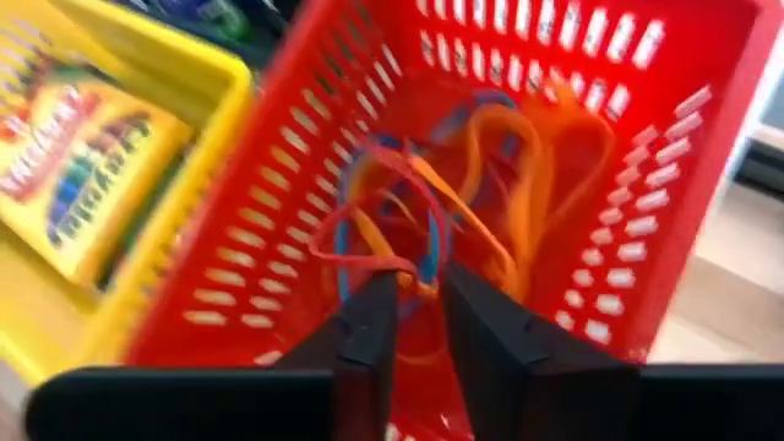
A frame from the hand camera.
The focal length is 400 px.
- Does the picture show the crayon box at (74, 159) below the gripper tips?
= no
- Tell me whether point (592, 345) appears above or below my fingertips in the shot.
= below
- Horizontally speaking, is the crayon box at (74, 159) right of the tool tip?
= no
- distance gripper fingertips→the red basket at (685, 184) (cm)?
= 6.4
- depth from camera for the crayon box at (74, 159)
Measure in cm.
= 15.7
